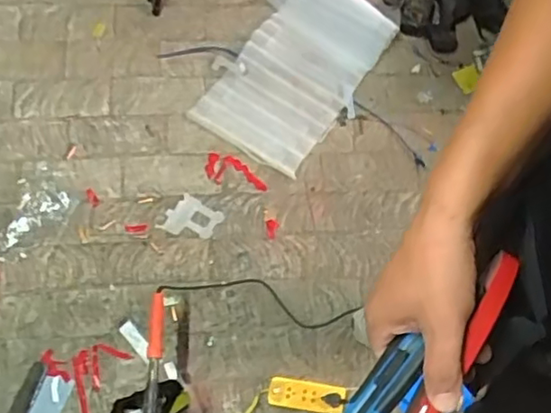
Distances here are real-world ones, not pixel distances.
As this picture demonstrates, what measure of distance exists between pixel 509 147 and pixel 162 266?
1159 millimetres

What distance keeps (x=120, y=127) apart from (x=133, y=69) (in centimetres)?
16.6

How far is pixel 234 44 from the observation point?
1.694 metres

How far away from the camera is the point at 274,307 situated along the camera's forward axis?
4.611 ft

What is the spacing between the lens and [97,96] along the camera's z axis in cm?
166.1

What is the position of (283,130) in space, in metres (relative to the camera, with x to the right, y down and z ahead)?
(0.028, -0.186, 1.585)

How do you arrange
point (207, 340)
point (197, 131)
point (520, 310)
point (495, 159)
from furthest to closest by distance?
point (197, 131) > point (207, 340) > point (520, 310) > point (495, 159)

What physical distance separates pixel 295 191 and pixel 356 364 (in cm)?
44.0

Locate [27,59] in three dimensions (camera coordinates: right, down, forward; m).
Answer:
(-0.623, -0.366, 1.730)

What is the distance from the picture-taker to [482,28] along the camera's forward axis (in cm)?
156.6

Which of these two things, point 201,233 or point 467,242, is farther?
point 201,233

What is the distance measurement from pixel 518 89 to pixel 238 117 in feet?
4.003

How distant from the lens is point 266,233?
1.484m

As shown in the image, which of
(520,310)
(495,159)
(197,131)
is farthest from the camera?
(197,131)

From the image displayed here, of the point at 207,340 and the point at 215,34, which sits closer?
the point at 207,340

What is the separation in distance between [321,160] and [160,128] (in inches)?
15.99

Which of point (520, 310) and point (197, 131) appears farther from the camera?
point (197, 131)

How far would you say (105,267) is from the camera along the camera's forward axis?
1481 mm

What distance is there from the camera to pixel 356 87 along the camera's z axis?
1.581 m

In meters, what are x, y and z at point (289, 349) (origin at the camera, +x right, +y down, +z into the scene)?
(0.034, 0.326, 1.381)

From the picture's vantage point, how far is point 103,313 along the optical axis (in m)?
1.445

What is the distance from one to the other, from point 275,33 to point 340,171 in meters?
0.417

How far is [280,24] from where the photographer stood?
1.660 m
